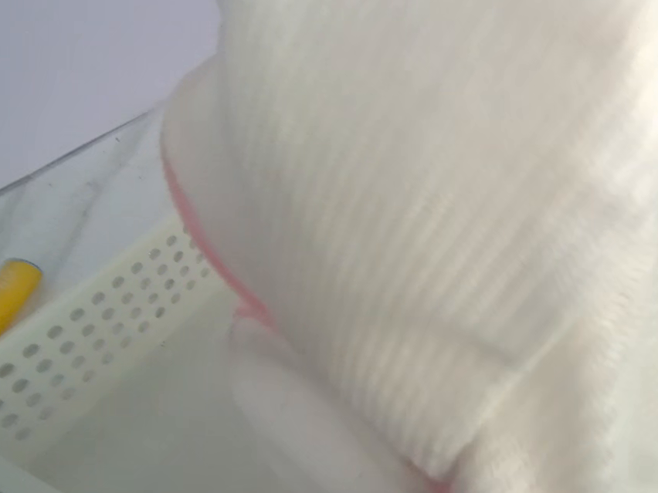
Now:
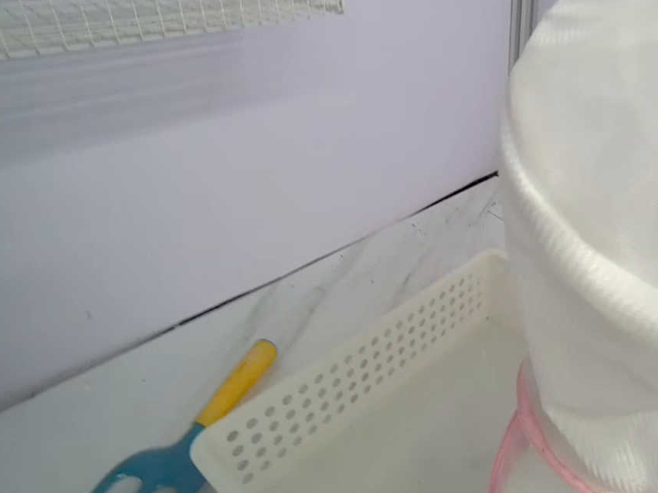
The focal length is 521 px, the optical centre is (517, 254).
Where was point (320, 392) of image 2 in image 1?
[104, 314]
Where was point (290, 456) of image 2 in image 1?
[83, 394]
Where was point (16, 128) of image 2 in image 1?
out of view
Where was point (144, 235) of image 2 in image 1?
out of view
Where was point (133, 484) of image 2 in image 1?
out of view
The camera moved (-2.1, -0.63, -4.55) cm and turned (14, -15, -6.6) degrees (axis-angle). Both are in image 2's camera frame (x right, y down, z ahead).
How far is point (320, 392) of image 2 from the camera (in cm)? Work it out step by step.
Same point in image 1: (104, 314)
Lens distortion: small, but non-square pixels can throw off triangulation
Depth by eye ~ 44.4 cm
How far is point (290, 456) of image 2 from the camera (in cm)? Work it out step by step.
Same point in image 1: (83, 394)
Lens distortion: small, but non-square pixels can throw off triangulation
Depth by eye ~ 43.7 cm
